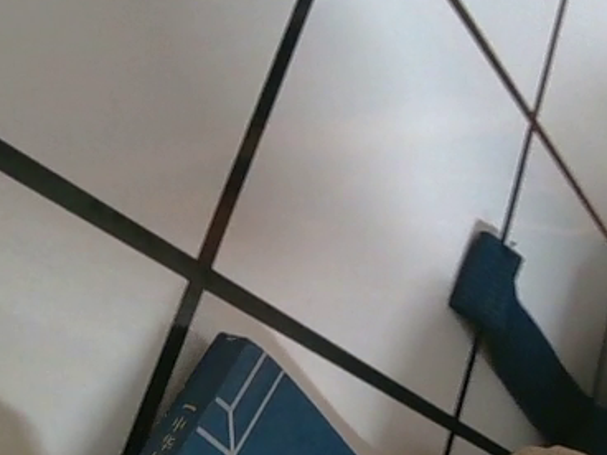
Q: What's the depth to the surface at (231, 66)?
A: 12.1 centimeters
Q: Depth estimate for the surface at (53, 347), please.
A: 9.4 centimeters
Q: closest to cam between the surface at (289, 439) and the surface at (353, 197)?
A: the surface at (289, 439)
Q: Given the surface at (297, 394) and the surface at (584, 58), return the one closer to the camera.
A: the surface at (297, 394)
